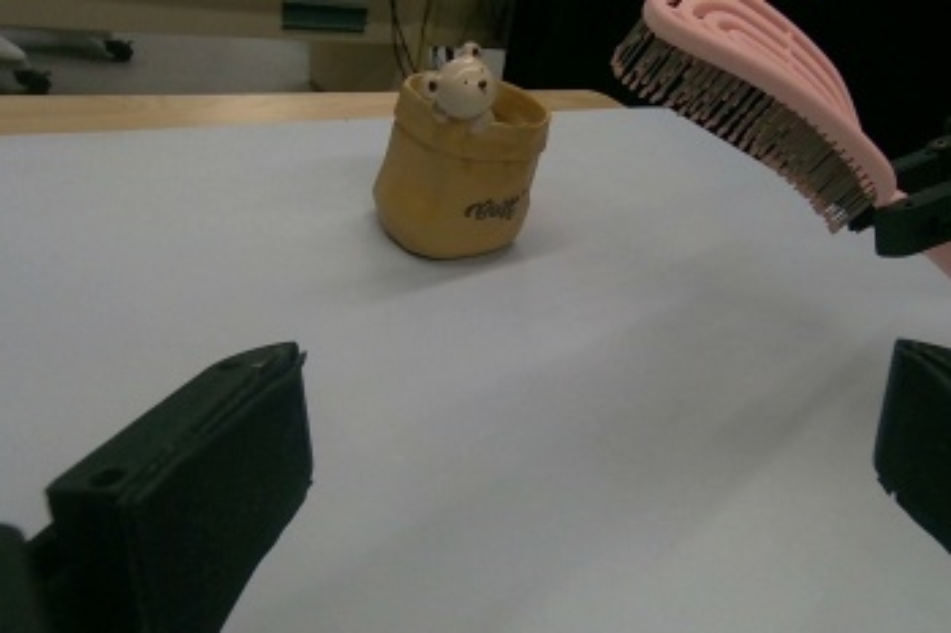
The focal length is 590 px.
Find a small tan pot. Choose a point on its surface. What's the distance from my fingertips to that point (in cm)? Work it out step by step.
Where the fingertips would meet: pixel (584, 360), depth: about 11.2 cm
Small tan pot: pixel (463, 169), depth: about 28.1 cm
Forward = object depth - fingertip depth = 28.1 - 11.2 = 16.9 cm
Right of the fingertips: about -4.2 cm
Down from the fingertips: about -8.1 cm
Total distance = sqrt(forward^2 + right^2 + down^2) = sqrt(16.9^2 + (-4.2)^2 + (-8.1)^2) = 19.2 cm
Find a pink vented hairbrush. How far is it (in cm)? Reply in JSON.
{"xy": [754, 101], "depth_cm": 19.9}
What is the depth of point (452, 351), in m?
0.262
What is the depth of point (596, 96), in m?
0.701
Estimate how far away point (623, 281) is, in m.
0.352
